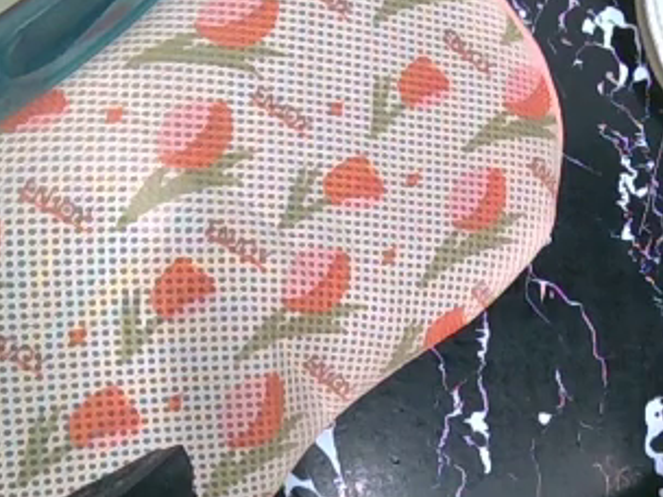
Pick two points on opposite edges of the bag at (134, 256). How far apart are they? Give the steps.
Physical size ≈ 14.9 cm
Edges: (33, 103), (283, 481)
Apparent size = √((283 - 33)² + (481 - 103)²) = 453 px
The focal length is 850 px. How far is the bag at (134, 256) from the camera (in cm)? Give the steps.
Depth = focal length × physical size / apparent size = 850 × 14.9 / 453 = 28.0 cm
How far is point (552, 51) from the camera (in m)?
0.40
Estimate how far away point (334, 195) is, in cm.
30.4
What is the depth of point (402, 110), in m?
0.32
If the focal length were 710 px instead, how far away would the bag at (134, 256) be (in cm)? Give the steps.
Depth = focal length × physical size / apparent size = 710 × 14.9 / 453 = 23.4 cm
